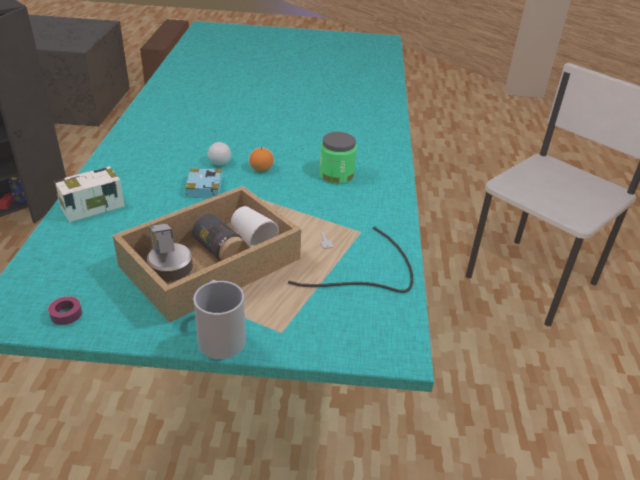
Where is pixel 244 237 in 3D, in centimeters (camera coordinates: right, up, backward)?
(-14.8, 0.5, -120.8)

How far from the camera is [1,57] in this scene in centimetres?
240.2

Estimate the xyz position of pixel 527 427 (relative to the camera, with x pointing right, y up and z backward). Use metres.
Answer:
(0.684, -0.618, -2.033)

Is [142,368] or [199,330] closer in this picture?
[199,330]

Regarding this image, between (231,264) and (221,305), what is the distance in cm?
9.3

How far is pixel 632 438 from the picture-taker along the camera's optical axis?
2.017 metres

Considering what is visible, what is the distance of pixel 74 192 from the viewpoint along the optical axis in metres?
1.295

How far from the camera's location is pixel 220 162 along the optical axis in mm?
1518

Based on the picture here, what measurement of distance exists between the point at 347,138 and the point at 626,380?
4.850ft

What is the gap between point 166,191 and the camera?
143.9 centimetres

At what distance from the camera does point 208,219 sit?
124.1 centimetres

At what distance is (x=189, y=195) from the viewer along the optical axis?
141.8 cm

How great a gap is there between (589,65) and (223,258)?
11.471 feet

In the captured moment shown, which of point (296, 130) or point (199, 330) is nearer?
point (199, 330)

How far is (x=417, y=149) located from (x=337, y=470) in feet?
6.989

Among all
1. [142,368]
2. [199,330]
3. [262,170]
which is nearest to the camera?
[199,330]

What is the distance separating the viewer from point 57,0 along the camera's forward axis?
5462 mm
